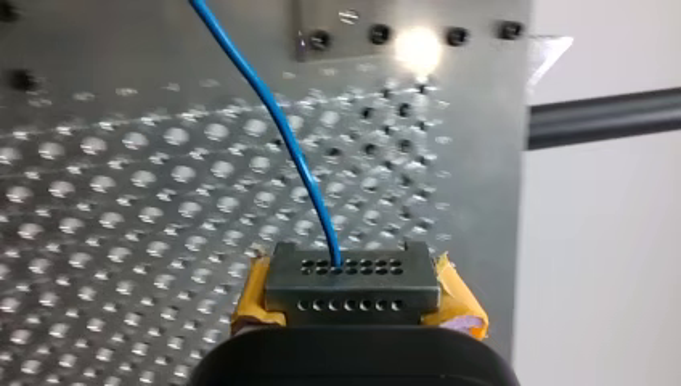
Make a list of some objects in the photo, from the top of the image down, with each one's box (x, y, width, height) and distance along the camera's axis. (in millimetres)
metal plate: [0, 0, 528, 386], 252 mm
black bolt: [498, 21, 26, 19], 258 mm
black bolt: [369, 24, 23, 21], 246 mm
black bolt: [447, 27, 22, 20], 254 mm
black bolt: [308, 31, 24, 20], 241 mm
black bolt: [8, 69, 31, 23], 228 mm
black pole: [528, 88, 153, 62], 317 mm

